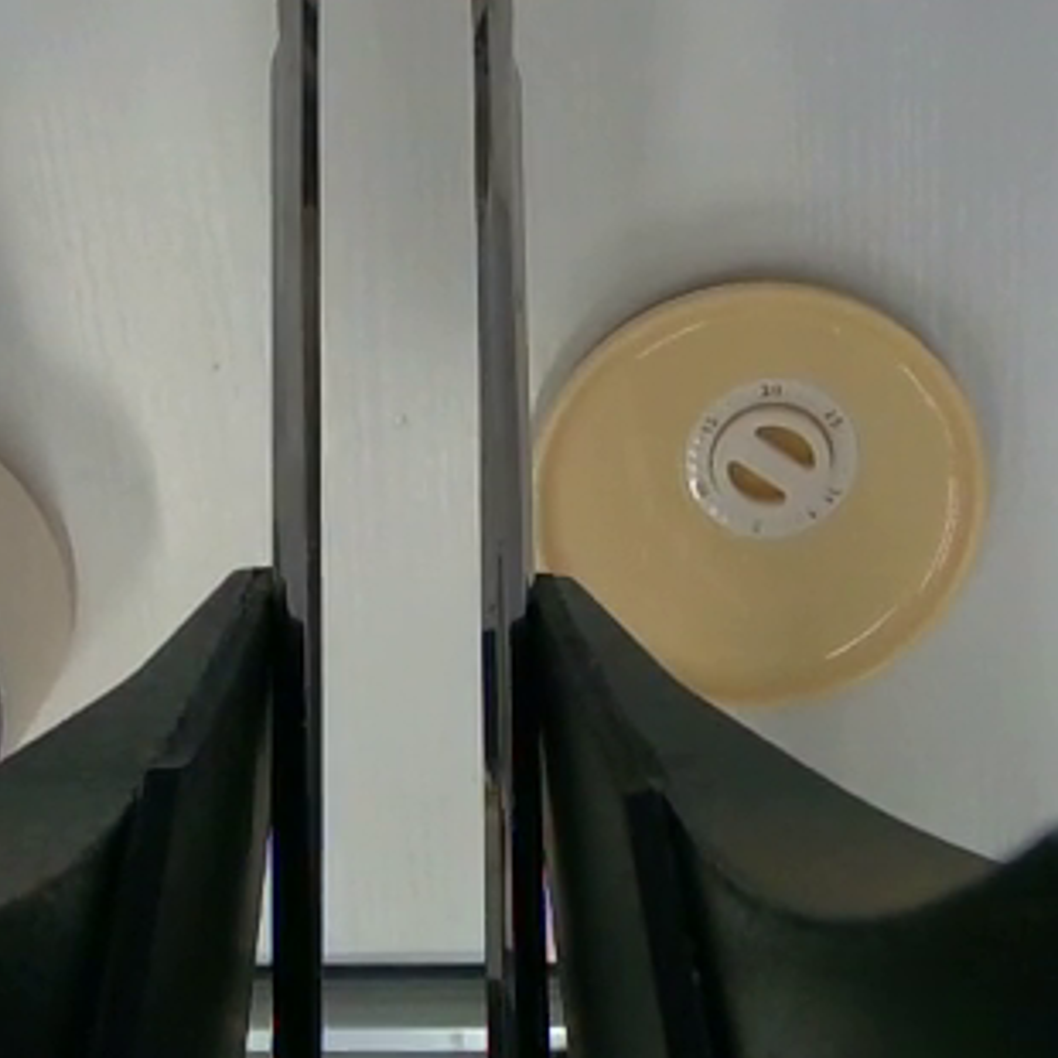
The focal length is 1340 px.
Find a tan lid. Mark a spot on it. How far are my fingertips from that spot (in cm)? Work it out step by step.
Where the fingertips would meet: at (400, 602), depth: about 14.9 cm
Tan lid: at (762, 465), depth: about 33.7 cm
Ahead = object depth - fingertip depth = 33.7 - 14.9 = 18.8 cm
Right of the fingertips: about 8.9 cm
Down from the fingertips: about -1.0 cm
Straight-line distance = sqrt(ahead^2 + right^2 + down^2) = sqrt(18.8^2 + 8.9^2 + (-1.0)^2) = 20.8 cm
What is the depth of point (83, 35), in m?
0.326
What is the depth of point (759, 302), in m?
0.325
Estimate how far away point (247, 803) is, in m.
0.117
